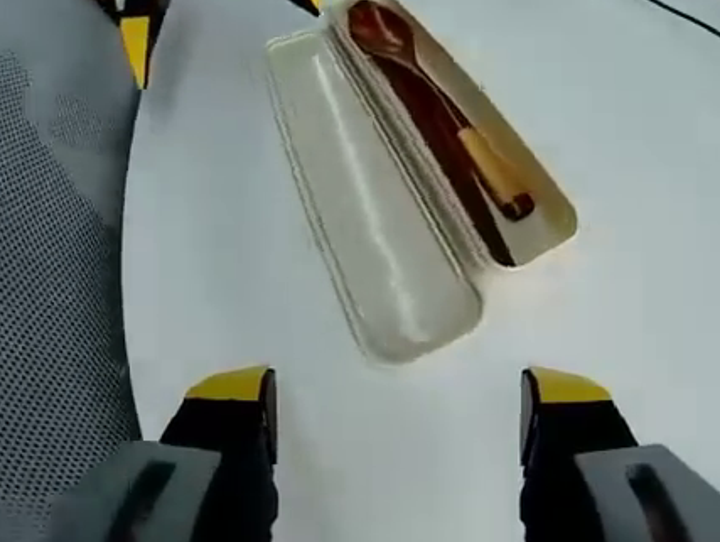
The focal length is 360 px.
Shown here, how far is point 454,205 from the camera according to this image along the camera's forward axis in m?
0.159

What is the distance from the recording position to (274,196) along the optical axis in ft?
0.595

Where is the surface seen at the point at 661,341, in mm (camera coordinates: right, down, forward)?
(150, 44, 131)

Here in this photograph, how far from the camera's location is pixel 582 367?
0.135 meters

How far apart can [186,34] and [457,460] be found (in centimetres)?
39.0

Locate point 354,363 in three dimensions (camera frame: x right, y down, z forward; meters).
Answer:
(-0.003, 0.040, 0.149)

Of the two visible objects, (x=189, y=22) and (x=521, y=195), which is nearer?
(x=521, y=195)

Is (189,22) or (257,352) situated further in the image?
(189,22)

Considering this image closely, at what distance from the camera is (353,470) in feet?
0.436

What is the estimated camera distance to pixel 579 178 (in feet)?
0.548

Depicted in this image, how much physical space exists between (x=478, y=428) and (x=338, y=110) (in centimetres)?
18.5

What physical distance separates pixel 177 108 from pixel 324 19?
0.459ft

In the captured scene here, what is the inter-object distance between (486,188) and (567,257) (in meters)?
0.054

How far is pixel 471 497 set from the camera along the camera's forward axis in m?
0.123

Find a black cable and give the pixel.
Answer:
(695,19)

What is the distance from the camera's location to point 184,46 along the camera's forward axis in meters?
0.252

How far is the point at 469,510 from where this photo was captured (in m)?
0.121

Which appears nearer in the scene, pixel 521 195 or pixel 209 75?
pixel 521 195
